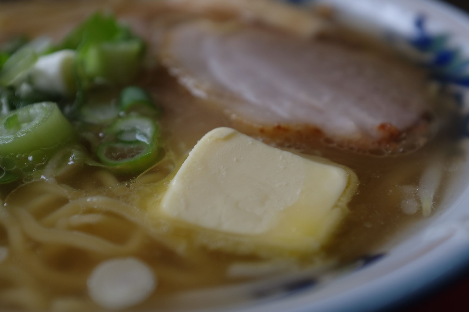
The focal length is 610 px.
Question: Is the green onion slice at (111,61) nearer than 10 cm to the camera or not? (yes/no)
Answer: No.

Question: Camera-to-butter cube range? Use centimetres.
Answer: About 11.5 cm.

Question: Which has the larger depth value, the white part of scallion at (54,73) or the point at (340,35)?
Answer: Probably the point at (340,35).

Question: Which is the more distant of the point at (417,187) and the sliced chashu pork?
Answer: I think the sliced chashu pork.

Question: How far is the butter cube at (258,192) from the sliced chashu pork at (302,86)? Use centimetres.
Answer: approx 3.9 cm

Question: So how far is the green onion slice at (111,61) from the white part of scallion at (54,73)? Use centimetres.
Answer: Just about 1.5 cm.

